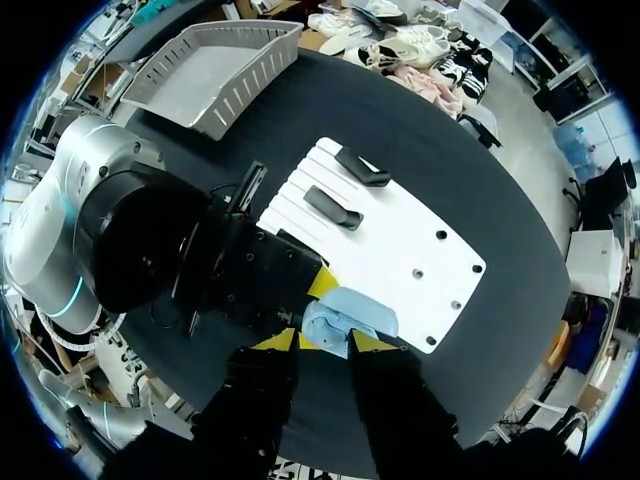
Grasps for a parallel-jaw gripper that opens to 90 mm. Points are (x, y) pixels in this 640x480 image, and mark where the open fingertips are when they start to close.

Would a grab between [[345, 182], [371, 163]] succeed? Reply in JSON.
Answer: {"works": true}

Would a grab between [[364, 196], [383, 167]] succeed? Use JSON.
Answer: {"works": true}

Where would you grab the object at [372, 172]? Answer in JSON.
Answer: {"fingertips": [[350, 185], [369, 160]]}

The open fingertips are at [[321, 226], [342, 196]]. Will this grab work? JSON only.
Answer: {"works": true}

